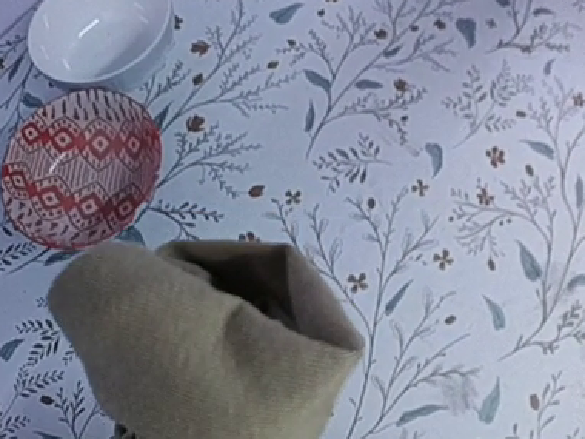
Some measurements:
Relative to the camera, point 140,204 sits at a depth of 32.1 centimetres.
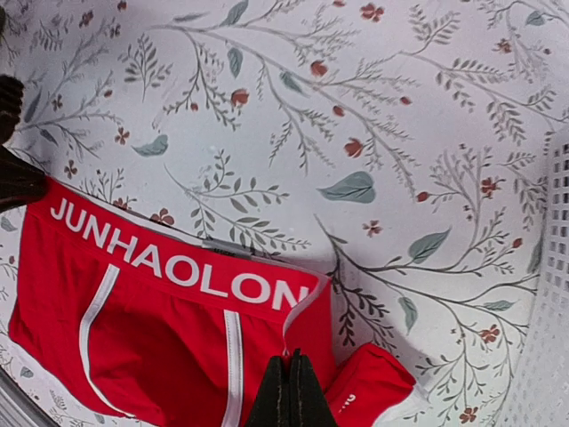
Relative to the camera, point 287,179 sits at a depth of 18.0 centimetres.
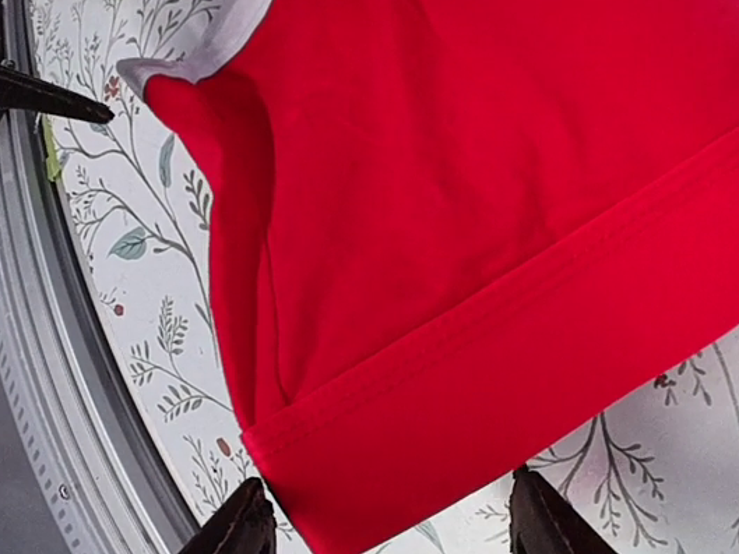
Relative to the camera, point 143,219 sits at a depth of 20.2 centimetres.
